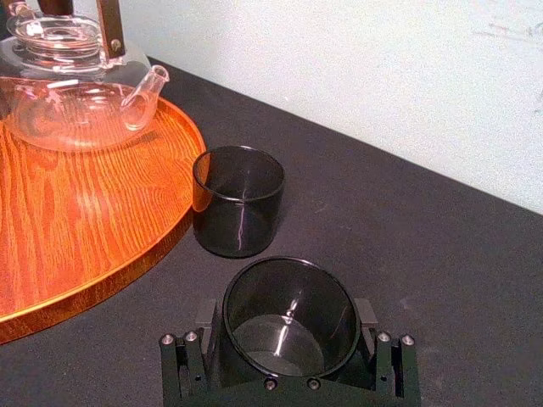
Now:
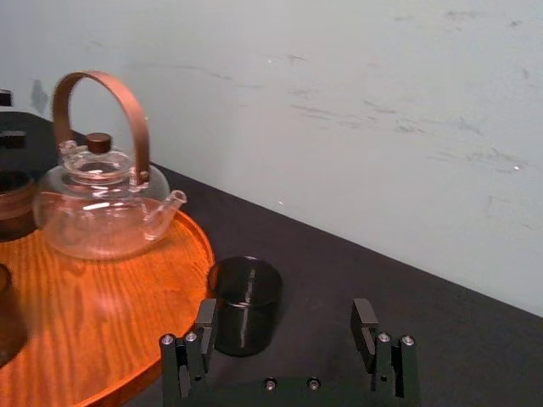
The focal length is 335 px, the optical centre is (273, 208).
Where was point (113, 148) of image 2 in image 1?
[77, 14]
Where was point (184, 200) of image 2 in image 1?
[166, 78]
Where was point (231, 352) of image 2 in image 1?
[226, 254]
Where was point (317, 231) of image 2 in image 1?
[328, 131]
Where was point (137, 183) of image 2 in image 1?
[109, 56]
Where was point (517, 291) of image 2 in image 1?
out of view
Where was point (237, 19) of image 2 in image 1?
out of view
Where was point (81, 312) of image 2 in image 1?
[51, 207]
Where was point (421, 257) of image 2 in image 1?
[446, 161]
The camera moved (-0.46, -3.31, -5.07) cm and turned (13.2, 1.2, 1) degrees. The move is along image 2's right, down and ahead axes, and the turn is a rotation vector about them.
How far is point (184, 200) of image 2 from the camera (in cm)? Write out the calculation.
Match in image 1: (166, 78)
Lens distortion: small
Without the rotation = (166, 78) rotated by (-13.2, -1.2, -1) degrees = (163, 162)
Parallax in y = 162 - 200 = -38 px
Pixels from centre = 162 - 208 = -46 px
Depth = (focal length * move down - pixels from centre * move ahead) / parallax = (335 * (-3.31) - (-46) * (-5.07)) / (-38) = (-1108.85 - 233.22) / (-38) = -1342.07 / (-38) = 35.3 cm
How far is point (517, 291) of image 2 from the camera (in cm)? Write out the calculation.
Match in image 1: out of view, so can't triangulate
Estimated depth ≈ 39.4 cm
